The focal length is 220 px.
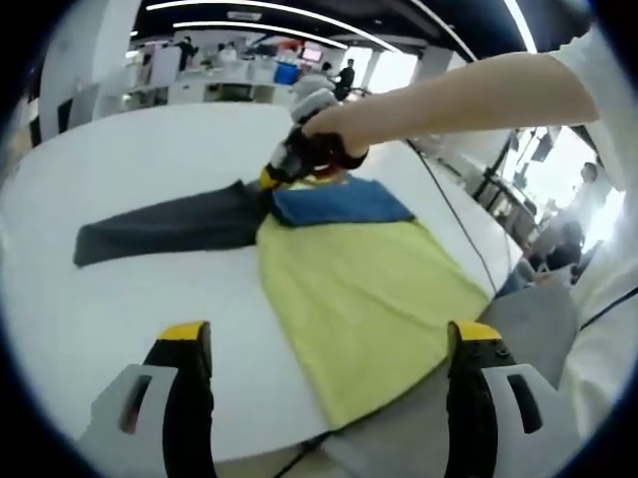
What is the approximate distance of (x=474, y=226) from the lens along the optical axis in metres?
0.55

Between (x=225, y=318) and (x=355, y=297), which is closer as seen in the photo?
(x=225, y=318)

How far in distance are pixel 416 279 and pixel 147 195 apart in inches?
18.92

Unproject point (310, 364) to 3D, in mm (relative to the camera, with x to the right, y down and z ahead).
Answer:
(-10, 126, 189)

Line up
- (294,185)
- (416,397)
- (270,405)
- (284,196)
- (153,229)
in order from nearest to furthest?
(270,405), (416,397), (153,229), (284,196), (294,185)

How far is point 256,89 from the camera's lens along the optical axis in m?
2.44

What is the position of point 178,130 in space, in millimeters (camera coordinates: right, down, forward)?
(-442, -332, 501)

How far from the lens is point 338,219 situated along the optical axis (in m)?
0.36

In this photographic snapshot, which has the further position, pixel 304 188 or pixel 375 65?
pixel 375 65

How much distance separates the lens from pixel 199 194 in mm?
322

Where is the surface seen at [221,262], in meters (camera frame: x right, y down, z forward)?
(-0.121, 0.030, 0.250)

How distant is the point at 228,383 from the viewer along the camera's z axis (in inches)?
6.09

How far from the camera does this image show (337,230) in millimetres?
347

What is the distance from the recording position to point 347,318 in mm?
240

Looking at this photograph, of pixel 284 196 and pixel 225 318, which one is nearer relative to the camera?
pixel 225 318

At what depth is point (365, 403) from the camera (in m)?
0.17

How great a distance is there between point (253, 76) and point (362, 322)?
2.56 m

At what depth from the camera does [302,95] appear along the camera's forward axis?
252mm

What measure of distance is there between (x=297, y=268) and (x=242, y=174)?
0.25 m

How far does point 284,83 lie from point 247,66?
511 mm

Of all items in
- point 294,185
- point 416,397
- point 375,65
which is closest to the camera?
point 416,397

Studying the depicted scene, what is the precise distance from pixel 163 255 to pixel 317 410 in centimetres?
25.4

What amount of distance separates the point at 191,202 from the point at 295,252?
0.19 meters
